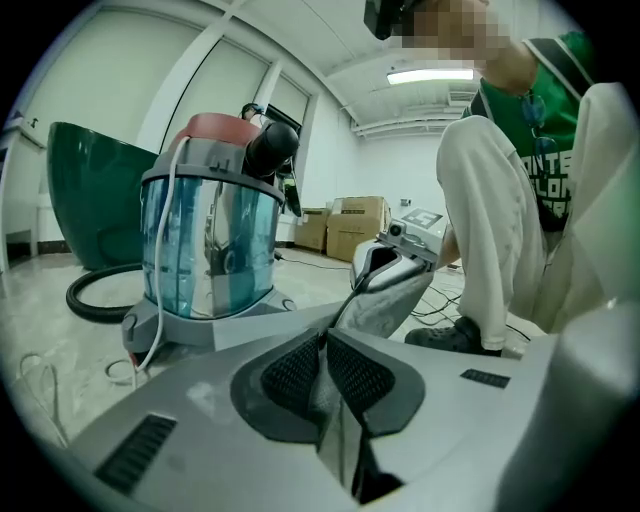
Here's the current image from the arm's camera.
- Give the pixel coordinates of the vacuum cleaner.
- (210,246)
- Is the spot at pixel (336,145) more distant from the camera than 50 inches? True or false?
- true
